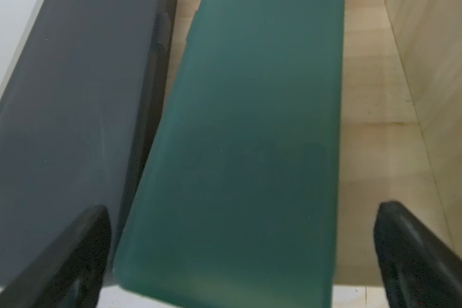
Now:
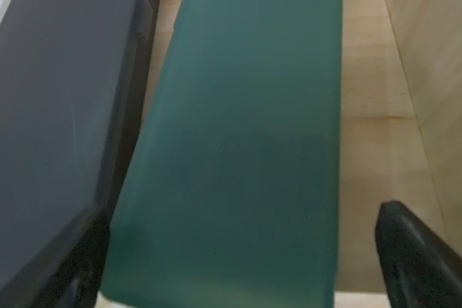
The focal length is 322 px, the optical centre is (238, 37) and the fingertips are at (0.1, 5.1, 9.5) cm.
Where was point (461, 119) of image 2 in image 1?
[461, 120]
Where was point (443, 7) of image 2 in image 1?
[442, 21]
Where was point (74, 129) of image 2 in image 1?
[102, 134]
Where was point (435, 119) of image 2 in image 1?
[437, 123]
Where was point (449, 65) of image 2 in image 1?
[449, 72]
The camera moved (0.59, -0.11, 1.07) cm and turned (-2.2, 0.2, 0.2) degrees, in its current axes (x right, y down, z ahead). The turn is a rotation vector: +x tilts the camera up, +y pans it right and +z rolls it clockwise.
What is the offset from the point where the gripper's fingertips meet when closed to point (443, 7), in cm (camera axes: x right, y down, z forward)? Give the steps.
Match in image 1: (442, 21)
Lens distortion: small
Corrected for the turn = (442, 21) rotated by (2.2, -0.2, -0.2) degrees = (441, 8)
Parallax in x = 441 − 443 = -2 px, too small to triangulate
Depth by eye ≈ 10.4 cm
Right of the camera = (x − centre x) × depth ÷ focal length = (443 − 238) × 10.4 ÷ 322 = 6.6 cm
Down from the camera = (y − centre y) × depth ÷ focal length = (7 − 37) × 10.4 ÷ 322 = -1.0 cm
From the fingertips = (right, down, depth) − fingertips = (6.6, -1.0, 10.4) − (0.1, 5.1, 9.5) = (6.5, -6.1, 0.9) cm
Would the fingertips close on that exact spot? no
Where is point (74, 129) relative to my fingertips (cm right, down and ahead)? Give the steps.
Match in image 1: (102, 134)
Lens distortion: small
Corrected for the turn = (102, 134) rotated by (2.2, -0.2, -0.2) degrees = (102, 121)
Parallax in x = 102 − 74 = 28 px
Pixels from centre = 102 − 238 = -136 px
Depth = (focal length × move right − pixels from centre × move ahead) ÷ parallax = (322 × 0.59 − (-136) × 1.07) ÷ 28 = (189.98 − (-145.52)) ÷ 28 = 335.5 ÷ 28 = 12.0 cm
Right of the camera ≈ -6.1 cm
Down from the camera ≈ 3.2 cm
From the fingertips = (right, down, depth) − fingertips = (-6.1, 3.2, 12.0) − (0.1, 5.1, 9.5) = (-6.2, -1.9, 2.5) cm
Would the fingertips close on that exact spot? no
